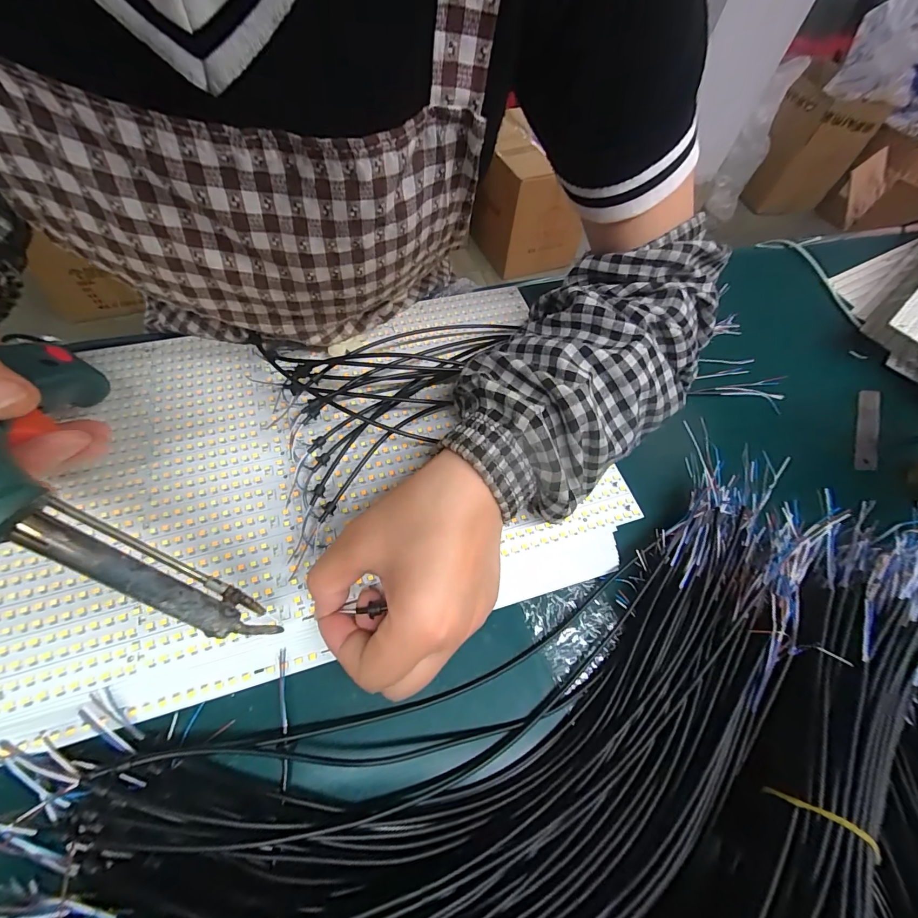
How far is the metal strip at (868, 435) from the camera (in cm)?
34.0
